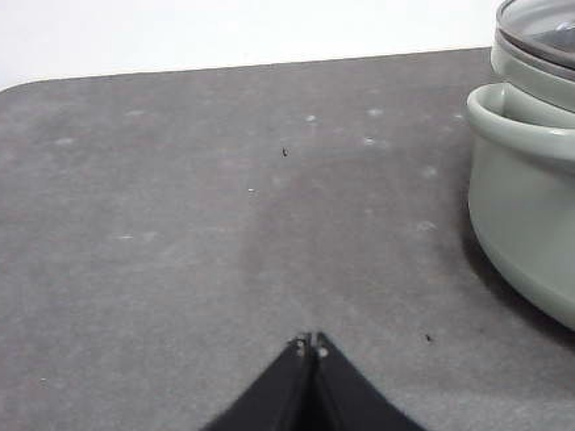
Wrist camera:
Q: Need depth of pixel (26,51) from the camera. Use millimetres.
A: 745
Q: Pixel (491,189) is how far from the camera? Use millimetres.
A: 304
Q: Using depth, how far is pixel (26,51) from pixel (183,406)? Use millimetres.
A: 608
